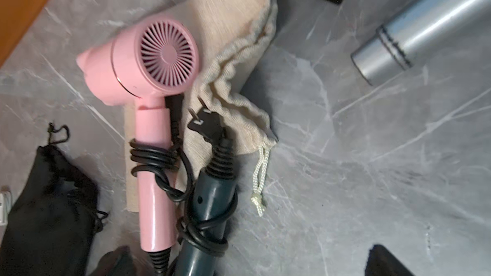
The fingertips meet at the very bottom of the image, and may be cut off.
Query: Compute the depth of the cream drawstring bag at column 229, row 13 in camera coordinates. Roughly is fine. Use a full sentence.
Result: From the viewpoint of this photo, the cream drawstring bag is 241 millimetres away.
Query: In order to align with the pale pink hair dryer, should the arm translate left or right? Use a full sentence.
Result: In the photo, the pale pink hair dryer is found to the left of the gripper.
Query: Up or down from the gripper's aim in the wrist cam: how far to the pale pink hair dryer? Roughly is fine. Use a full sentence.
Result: In the gripper's frame, the pale pink hair dryer sits relative to its pointing line, up or down, at 10 millimetres up.
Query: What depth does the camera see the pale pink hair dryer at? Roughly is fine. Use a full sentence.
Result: The range from the camera to the pale pink hair dryer is 226 millimetres.
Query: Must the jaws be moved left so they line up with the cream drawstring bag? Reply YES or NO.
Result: YES
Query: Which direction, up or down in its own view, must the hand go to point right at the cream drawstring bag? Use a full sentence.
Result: In image space, the end effector points at the cream drawstring bag after moving up.
